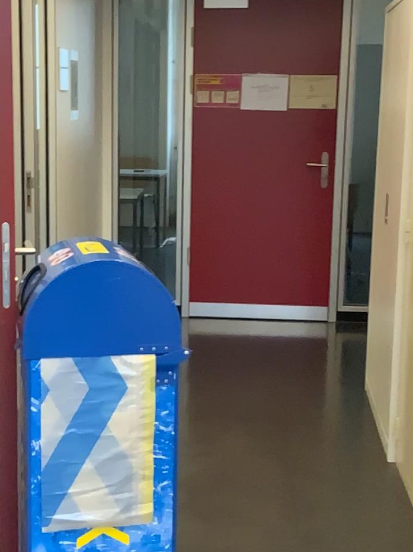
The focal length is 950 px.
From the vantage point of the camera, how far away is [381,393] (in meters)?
4.30

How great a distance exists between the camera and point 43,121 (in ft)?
15.2

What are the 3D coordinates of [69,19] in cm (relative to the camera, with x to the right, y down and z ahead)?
(-70, -131, 478)

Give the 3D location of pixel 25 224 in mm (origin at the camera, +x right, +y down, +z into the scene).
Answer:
(-885, -252, 4583)

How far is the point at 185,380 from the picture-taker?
4.86m

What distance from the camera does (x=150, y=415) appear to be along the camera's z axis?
2.25 m

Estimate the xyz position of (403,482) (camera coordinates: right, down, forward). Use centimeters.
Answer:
(70, 74, 345)

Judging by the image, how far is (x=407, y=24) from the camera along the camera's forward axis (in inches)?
131

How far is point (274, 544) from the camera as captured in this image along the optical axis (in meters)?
3.13

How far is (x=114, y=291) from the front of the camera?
220 centimetres

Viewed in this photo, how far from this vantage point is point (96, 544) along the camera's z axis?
2.29m

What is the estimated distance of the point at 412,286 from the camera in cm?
338
